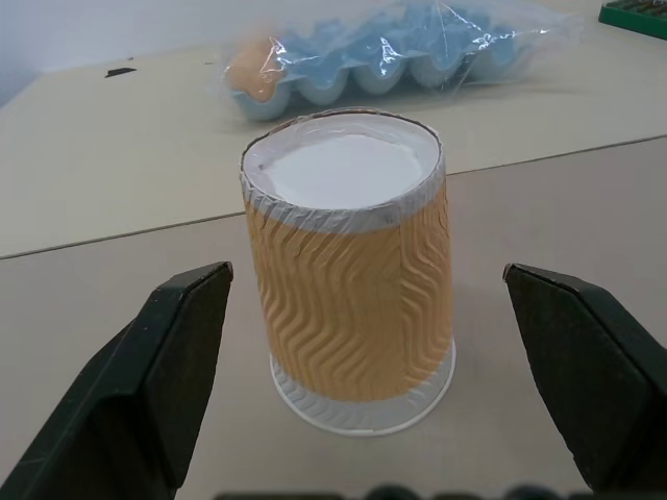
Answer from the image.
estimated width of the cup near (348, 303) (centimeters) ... 6
